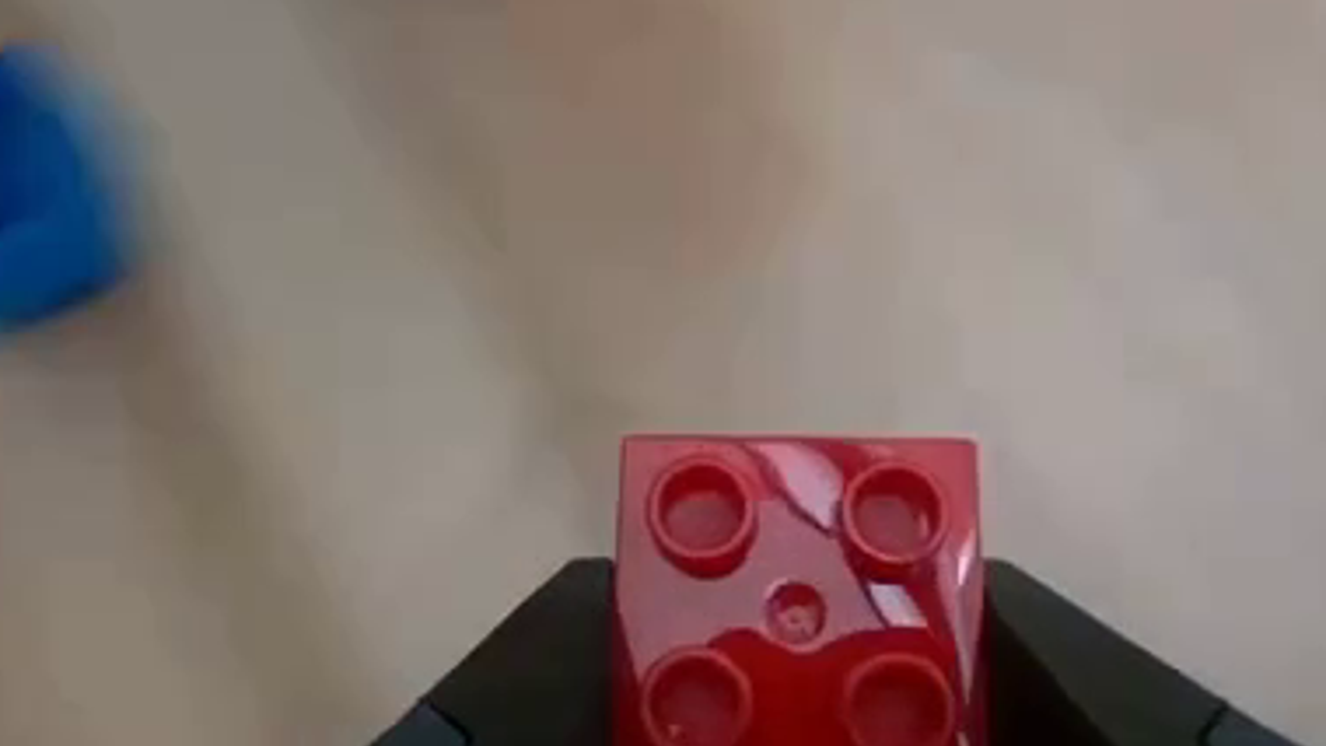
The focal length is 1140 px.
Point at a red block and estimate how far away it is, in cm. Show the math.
Location: (795, 562)
Opposite edges: (621, 625), (981, 625)
Size in the image = 981 − 621 = 360 px
Actual size ≈ 2.9 cm
Depth = focal length × actual size / size in the image = 1140 × 2.9 / 360 = 9.2 cm
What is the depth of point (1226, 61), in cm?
15.3
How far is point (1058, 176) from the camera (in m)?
0.154
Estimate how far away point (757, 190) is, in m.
0.161
